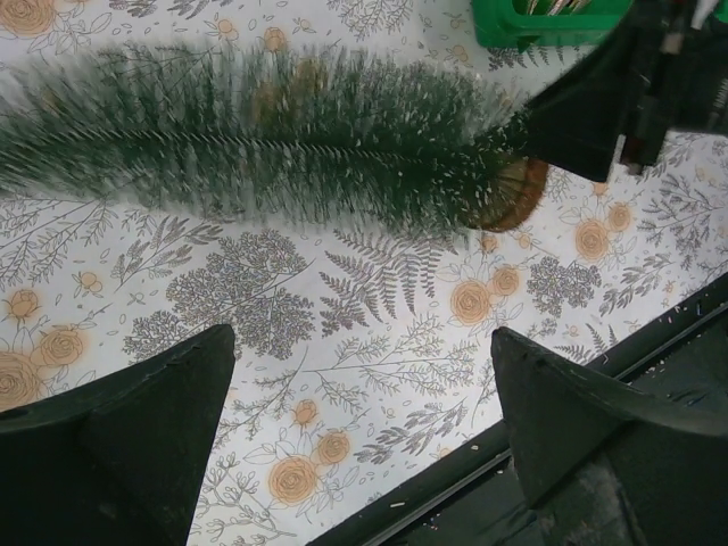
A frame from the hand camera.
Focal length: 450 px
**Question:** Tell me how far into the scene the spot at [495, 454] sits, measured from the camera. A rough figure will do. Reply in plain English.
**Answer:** Roughly 42 cm.

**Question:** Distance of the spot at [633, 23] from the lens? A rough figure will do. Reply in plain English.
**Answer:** Roughly 22 cm from the viewpoint.

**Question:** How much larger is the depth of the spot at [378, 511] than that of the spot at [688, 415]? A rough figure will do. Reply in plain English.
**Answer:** Estimated 31 cm.

